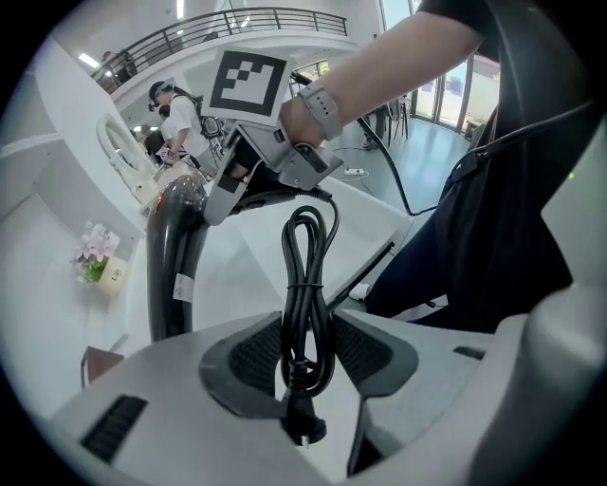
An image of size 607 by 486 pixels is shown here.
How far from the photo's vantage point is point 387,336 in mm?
62

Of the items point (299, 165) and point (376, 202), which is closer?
point (299, 165)

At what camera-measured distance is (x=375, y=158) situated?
1716 mm

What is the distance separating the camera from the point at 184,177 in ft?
0.565

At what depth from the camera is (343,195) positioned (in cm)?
33.6

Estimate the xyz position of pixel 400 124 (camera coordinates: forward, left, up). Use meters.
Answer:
(1.866, -1.720, 2.107)

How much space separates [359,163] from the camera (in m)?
1.704

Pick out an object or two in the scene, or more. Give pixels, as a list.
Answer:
- plug [302, 421]
- cord [306, 294]

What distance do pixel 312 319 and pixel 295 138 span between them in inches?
6.76

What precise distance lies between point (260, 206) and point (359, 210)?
0.235m

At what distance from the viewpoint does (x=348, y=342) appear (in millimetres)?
86

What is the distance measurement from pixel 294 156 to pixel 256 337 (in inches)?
6.37

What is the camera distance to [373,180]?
1483 mm

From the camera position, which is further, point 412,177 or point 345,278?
point 412,177

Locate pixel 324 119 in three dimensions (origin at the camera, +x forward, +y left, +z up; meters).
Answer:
(0.117, -0.020, 0.123)

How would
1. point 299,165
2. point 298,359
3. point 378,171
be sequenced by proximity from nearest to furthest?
point 298,359 → point 299,165 → point 378,171

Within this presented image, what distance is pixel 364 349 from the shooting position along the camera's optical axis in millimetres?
69

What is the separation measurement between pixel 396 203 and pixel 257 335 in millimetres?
1584
